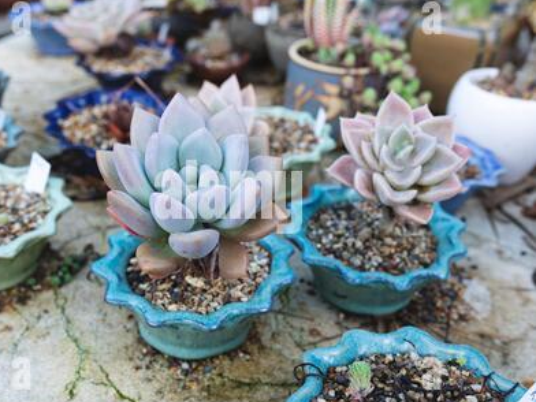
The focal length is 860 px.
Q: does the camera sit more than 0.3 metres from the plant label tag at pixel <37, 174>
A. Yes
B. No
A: A.
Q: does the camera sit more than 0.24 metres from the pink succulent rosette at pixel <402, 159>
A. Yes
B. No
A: A.
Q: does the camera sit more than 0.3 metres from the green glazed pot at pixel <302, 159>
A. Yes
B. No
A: A.
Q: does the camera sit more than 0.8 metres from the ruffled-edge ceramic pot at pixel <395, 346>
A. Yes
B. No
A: B.
